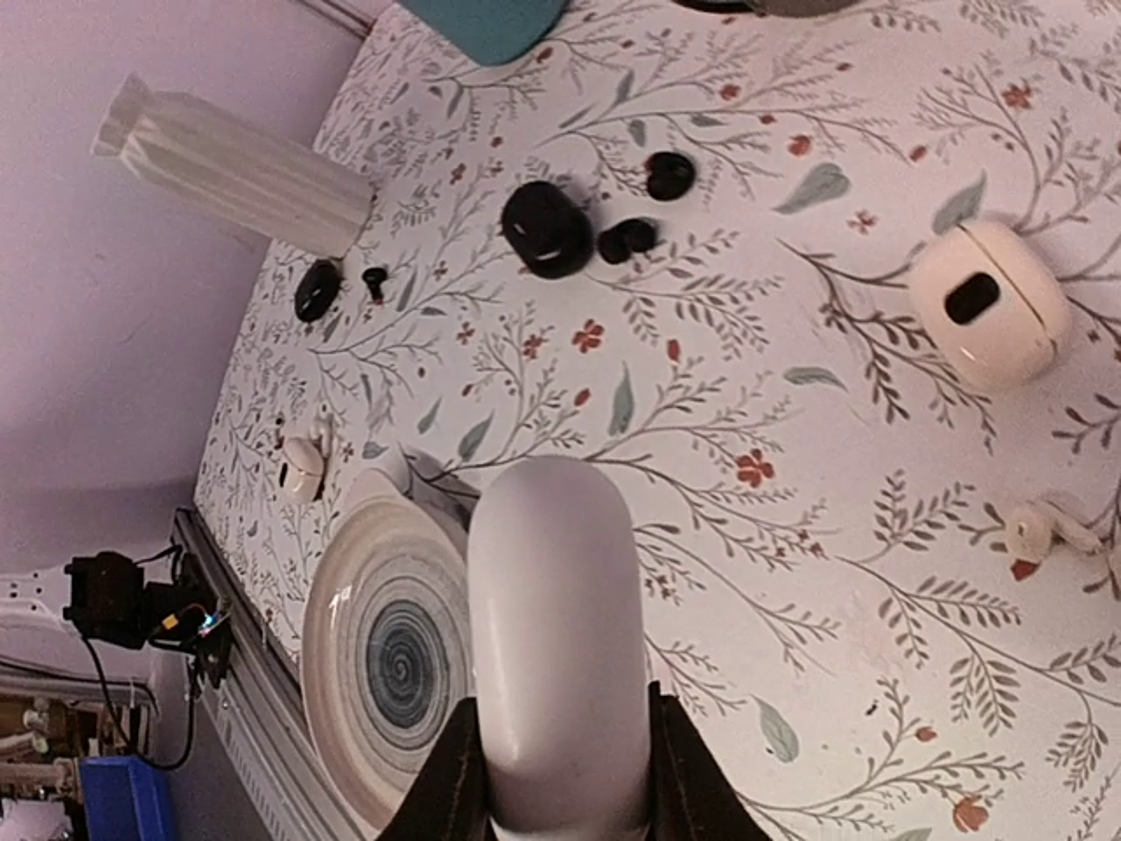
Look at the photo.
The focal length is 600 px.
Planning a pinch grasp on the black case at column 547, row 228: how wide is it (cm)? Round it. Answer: 4 cm
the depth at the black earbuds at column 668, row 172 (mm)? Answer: 253 mm
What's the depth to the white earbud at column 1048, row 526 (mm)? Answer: 129 mm
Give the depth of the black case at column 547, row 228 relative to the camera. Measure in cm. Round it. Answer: 28 cm
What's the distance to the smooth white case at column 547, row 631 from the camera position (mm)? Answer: 70 mm
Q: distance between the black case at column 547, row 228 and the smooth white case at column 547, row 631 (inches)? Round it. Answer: 9 in
